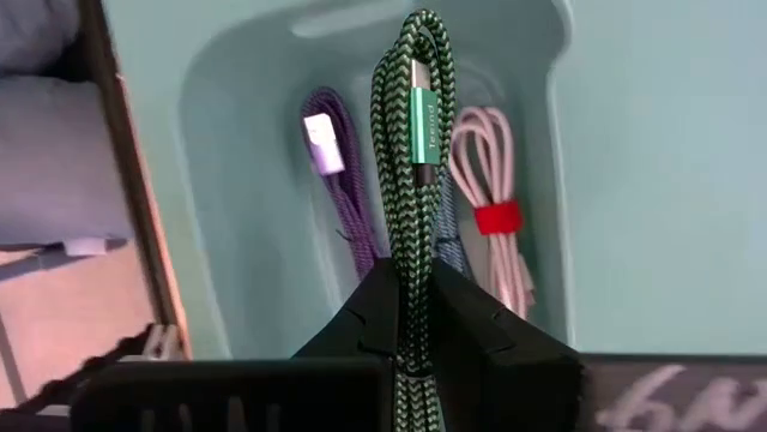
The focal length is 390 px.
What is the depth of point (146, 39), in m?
0.237
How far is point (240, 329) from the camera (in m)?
0.189
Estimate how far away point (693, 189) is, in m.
0.182
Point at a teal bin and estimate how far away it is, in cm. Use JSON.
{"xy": [601, 277], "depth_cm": 20.0}
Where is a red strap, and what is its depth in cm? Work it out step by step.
Pixel: (499, 216)
Endpoints: (478, 224), (521, 214)
Size in the image = sqrt((521 - 478)**2 + (224 - 214)**2) = 44 px
Real size ~ 2.1 cm
Distance from the camera = focal length * real size / size in the image = 390 * 2.1 / 44 = 18.6 cm
